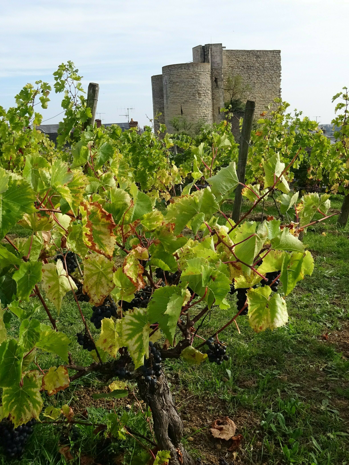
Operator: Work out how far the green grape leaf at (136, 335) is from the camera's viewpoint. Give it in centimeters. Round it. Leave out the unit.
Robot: 115
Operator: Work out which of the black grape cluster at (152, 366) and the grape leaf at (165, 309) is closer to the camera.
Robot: grape leaf
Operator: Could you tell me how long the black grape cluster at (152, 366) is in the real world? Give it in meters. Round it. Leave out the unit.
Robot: 0.11
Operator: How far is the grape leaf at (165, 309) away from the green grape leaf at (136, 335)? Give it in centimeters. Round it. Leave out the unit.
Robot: 9
